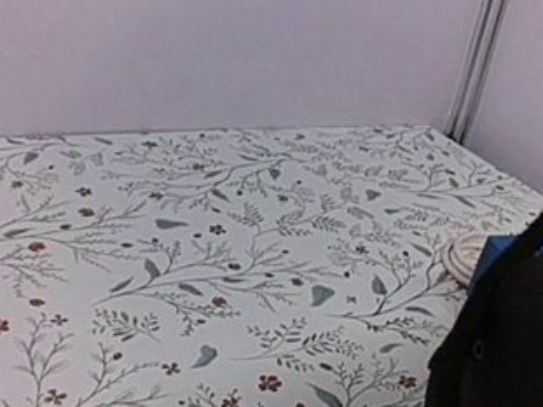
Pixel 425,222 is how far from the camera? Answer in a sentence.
The distance from the camera to pixel 425,222 comes out to 660 mm.
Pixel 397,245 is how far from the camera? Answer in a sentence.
The distance from the camera to pixel 397,245 comes out to 604 mm.
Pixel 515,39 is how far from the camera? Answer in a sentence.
The distance from the camera to pixel 515,39 comes out to 882 mm.
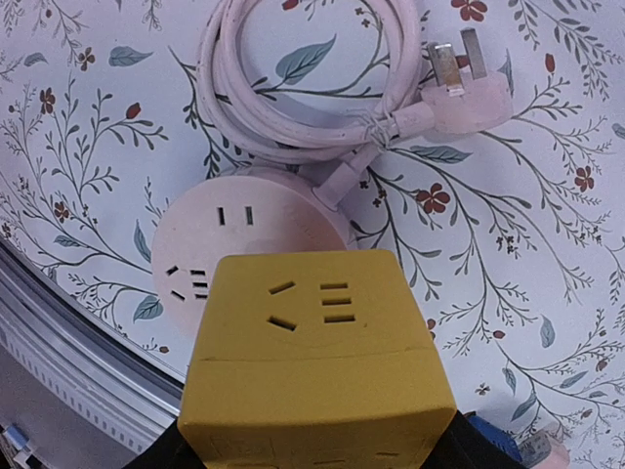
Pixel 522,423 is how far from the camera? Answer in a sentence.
The distance from the camera to pixel 522,423 comes out to 189 mm.
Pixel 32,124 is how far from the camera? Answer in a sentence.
The distance from the camera to pixel 32,124 comes out to 168 mm.
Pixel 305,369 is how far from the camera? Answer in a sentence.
The distance from the camera to pixel 305,369 comes out to 67 mm.
